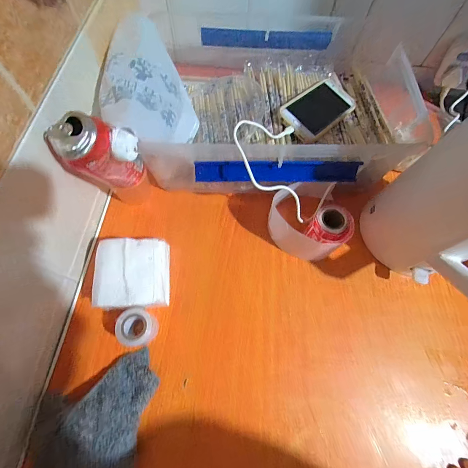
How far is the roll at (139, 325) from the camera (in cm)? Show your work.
Edges: (114, 327), (158, 327)
Actual size across the view ≈ 5.9 cm
Size in the image = 158 - 114 = 44 px
Focal length ≈ 260 px
Depth = focal length * actual size / size in the image = 260 * 5.9 / 44 = 34.9 cm
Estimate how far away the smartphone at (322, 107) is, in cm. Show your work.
Edges: (295, 135), (347, 93)
Actual size across the view ≈ 11.1 cm
Size in the image = sqrt((347 - 295)^2 + (135 - 93)^2) = 67 px
Depth = focal length * actual size / size in the image = 260 * 11.1 / 67 = 43.1 cm
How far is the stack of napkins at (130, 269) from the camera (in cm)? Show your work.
Edges: (93, 275), (169, 275)
Actual size across the view ≈ 11.0 cm
Size in the image = 169 - 93 = 76 px
Depth = focal length * actual size / size in the image = 260 * 11.0 / 76 = 37.6 cm
